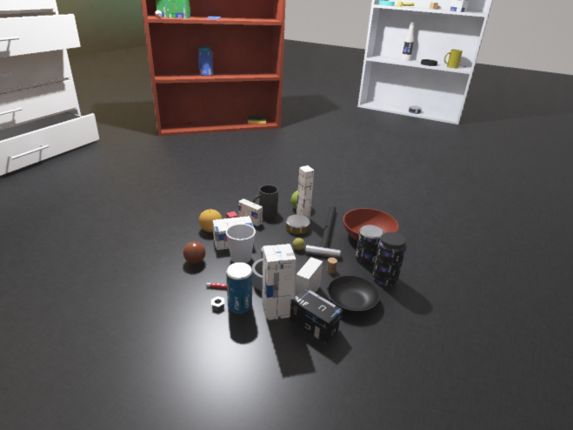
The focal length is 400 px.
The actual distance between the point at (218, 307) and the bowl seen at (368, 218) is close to 0.66 m.
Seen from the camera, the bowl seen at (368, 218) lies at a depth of 1.45 m.
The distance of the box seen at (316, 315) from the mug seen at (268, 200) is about 0.58 m.
